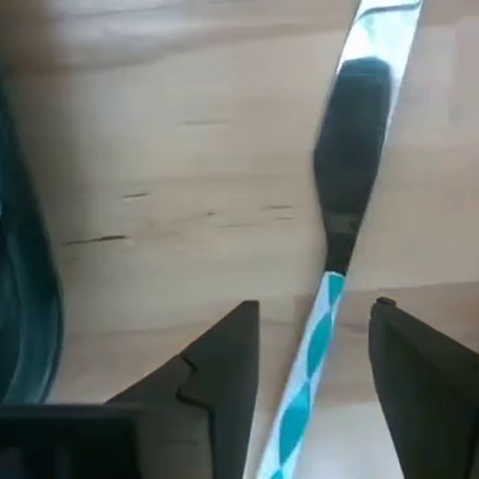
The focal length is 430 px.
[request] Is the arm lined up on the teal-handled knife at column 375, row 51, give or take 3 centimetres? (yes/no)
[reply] no
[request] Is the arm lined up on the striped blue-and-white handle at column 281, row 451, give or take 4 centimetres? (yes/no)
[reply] no
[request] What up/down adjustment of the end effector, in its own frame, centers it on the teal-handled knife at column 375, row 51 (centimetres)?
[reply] 6.3 up
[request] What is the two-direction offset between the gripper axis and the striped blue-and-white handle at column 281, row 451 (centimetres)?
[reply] 0.7 left / 7.1 down
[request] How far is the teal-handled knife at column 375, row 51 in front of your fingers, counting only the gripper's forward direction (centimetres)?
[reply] 3.0
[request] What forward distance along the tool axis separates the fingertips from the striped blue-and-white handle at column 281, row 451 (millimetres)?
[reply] 24
